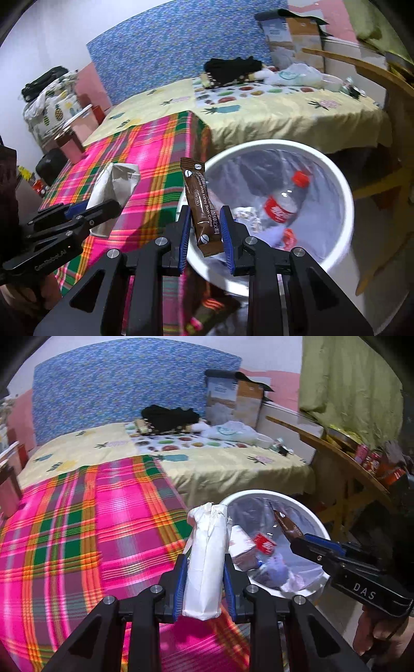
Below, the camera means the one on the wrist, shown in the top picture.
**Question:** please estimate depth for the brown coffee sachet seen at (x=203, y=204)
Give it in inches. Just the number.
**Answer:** 4.7

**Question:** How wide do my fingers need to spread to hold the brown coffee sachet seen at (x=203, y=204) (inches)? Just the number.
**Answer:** 0.7

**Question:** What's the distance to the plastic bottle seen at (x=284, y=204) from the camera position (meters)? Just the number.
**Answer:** 0.244

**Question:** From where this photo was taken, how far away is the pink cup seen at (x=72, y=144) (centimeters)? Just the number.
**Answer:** 43.4

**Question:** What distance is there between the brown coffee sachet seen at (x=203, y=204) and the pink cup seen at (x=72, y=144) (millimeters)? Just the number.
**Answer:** 582

